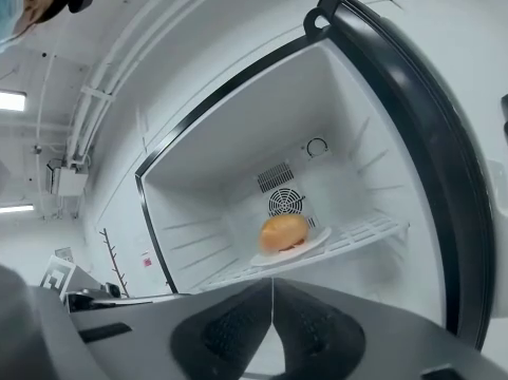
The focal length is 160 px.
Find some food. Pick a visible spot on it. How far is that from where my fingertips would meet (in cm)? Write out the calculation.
Where the fingertips would meet: at (265, 275), depth ≈ 10.7 cm
Food: at (286, 231), depth ≈ 26.1 cm
Forward = object depth − fingertip depth = 26.1 − 10.7 = 15.4 cm
Right of the fingertips ≈ 2.6 cm
Down from the fingertips ≈ -0.1 cm
Straight-line distance = √(forward² + right² + down²) = √(15.4² + 2.6² + (-0.1)²) = 15.6 cm
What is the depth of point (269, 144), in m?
0.34
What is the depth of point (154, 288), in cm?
101.9
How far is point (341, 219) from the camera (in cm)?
33.9
